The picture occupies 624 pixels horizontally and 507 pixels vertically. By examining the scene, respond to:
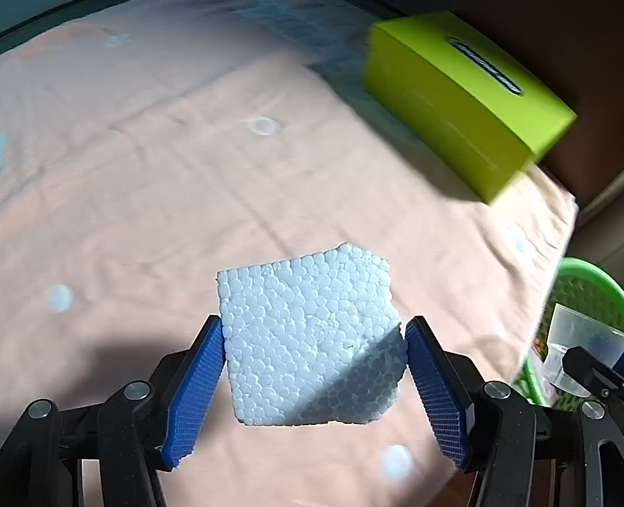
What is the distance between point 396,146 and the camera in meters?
0.335

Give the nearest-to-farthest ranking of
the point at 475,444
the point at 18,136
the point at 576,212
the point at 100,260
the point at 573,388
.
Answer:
1. the point at 475,444
2. the point at 573,388
3. the point at 100,260
4. the point at 18,136
5. the point at 576,212

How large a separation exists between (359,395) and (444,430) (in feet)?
0.122

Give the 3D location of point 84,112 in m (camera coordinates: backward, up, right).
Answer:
(-0.282, 0.139, -0.232)

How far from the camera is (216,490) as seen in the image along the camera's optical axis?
16.7cm

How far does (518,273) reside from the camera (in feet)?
0.925

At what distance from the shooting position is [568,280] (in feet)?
1.327

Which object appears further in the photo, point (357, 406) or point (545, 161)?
point (545, 161)

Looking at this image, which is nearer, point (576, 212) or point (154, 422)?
point (154, 422)

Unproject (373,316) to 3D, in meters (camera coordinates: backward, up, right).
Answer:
(-0.116, -0.021, 0.020)

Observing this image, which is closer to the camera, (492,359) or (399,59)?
(492,359)

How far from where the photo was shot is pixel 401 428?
0.205m

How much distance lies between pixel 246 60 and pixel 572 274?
1.680 ft

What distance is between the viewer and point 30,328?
18.3 cm

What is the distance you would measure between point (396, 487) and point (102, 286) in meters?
0.236

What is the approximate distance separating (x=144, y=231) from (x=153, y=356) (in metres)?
0.093

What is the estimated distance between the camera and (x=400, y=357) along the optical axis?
11.4 centimetres

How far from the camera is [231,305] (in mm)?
118

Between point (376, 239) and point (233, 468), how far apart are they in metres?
0.194

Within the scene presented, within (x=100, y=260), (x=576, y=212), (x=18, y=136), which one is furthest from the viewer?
(x=576, y=212)

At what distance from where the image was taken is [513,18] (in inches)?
11.80

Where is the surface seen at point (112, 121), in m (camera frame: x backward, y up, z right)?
(-0.284, 0.125, -0.194)
